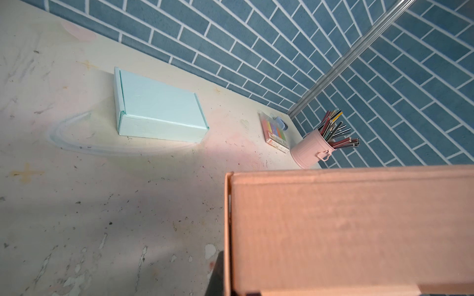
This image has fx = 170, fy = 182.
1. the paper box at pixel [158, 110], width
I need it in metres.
Something like 0.108 metres.
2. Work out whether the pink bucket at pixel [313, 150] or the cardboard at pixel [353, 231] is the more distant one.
The more distant is the pink bucket.
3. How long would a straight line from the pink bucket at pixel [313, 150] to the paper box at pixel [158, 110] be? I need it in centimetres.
About 48.6 centimetres apart.
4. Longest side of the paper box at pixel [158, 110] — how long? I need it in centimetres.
I'd say 15.4 centimetres.
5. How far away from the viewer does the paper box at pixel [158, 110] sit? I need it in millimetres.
It's roughly 285 millimetres from the lens.
